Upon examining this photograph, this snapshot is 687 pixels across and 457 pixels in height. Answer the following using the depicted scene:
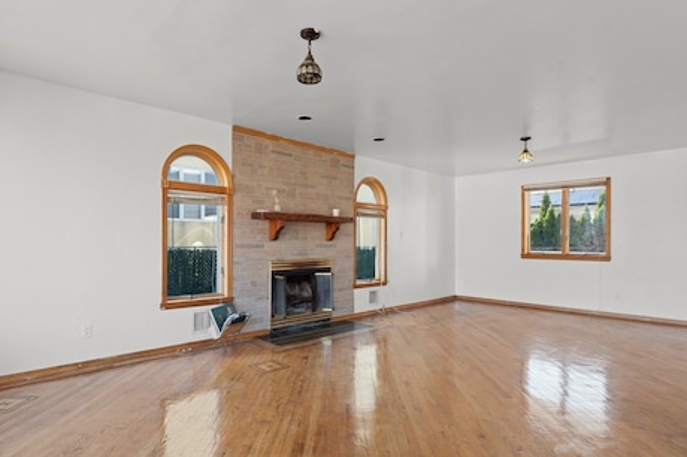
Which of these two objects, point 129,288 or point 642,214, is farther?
point 642,214

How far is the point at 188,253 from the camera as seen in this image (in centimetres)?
486

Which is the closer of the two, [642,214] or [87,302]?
[87,302]

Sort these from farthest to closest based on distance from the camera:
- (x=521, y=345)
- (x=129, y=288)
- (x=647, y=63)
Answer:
(x=521, y=345) > (x=129, y=288) > (x=647, y=63)

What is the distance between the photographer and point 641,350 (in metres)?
4.98

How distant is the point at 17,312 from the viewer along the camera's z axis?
349 centimetres

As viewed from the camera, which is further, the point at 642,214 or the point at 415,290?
the point at 415,290

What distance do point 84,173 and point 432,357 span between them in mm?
3974

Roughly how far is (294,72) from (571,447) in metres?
3.35

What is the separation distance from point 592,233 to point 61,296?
7.68 meters

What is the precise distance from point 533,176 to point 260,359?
617 centimetres

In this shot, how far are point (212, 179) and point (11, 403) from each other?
2.98 meters

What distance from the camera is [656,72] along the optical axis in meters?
3.75

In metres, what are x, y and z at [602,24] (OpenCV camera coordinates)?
(1.67, -1.31, 2.92)

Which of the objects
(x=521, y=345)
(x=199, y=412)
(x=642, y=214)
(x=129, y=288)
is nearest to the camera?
(x=199, y=412)

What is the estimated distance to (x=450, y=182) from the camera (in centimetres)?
911

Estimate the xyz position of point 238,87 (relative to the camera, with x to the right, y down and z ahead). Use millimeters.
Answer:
(-979, -1288, 3947)

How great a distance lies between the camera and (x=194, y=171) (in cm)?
494

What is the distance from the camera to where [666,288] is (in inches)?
257

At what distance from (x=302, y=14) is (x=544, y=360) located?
4016 millimetres

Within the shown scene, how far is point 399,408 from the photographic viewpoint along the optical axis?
10.3 feet

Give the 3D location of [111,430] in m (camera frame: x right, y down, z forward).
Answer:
(-1.53, 1.34, 2.66)

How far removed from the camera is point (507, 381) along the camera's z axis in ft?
12.5
